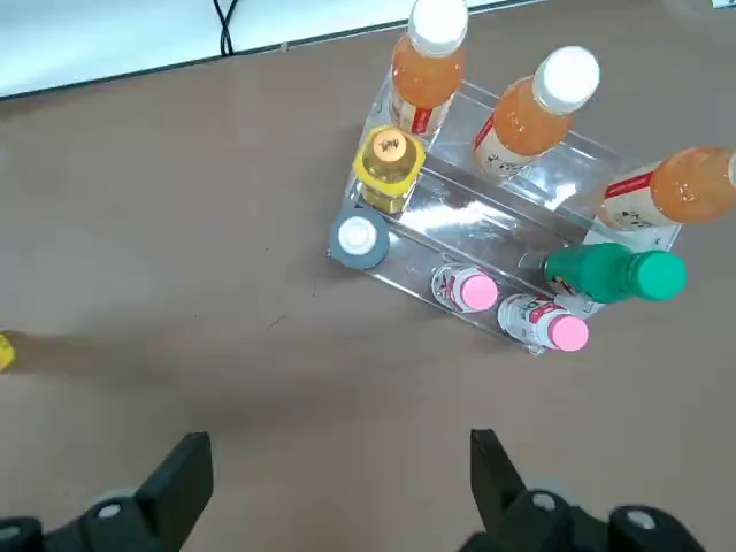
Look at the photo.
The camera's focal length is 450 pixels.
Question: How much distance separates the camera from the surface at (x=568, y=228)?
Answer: 0.604 metres

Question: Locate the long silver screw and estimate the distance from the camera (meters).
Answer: No long silver screw in view, so I can't say.

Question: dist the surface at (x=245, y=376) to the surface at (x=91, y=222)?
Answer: 0.343 metres

